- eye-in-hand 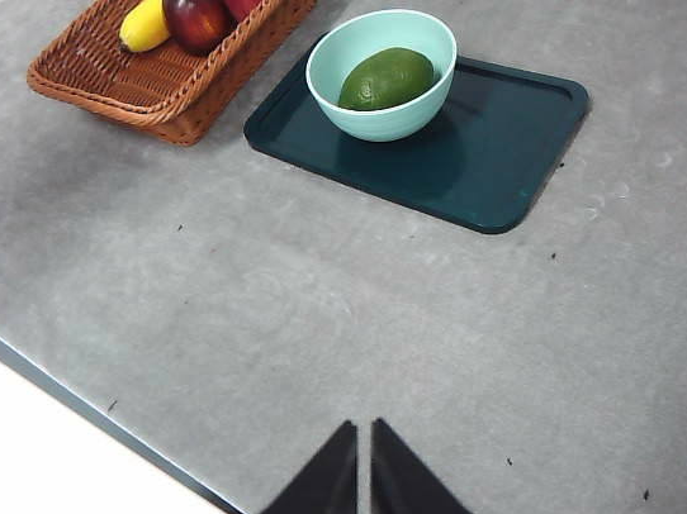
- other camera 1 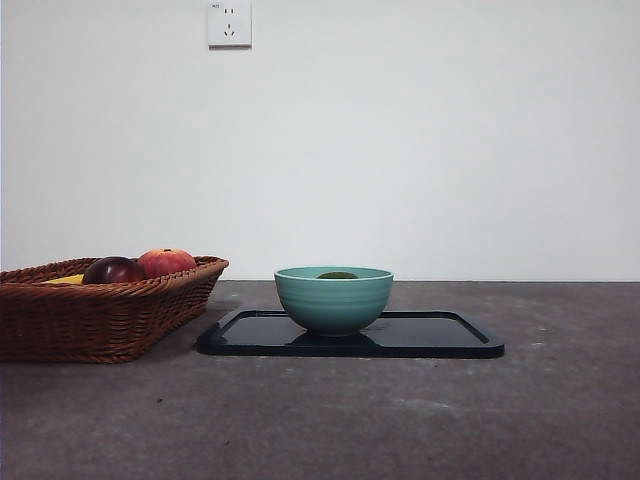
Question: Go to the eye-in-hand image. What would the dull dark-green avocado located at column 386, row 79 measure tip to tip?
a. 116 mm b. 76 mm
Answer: b. 76 mm

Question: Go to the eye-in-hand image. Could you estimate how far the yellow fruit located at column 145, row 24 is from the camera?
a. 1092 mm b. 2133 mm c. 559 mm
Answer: c. 559 mm

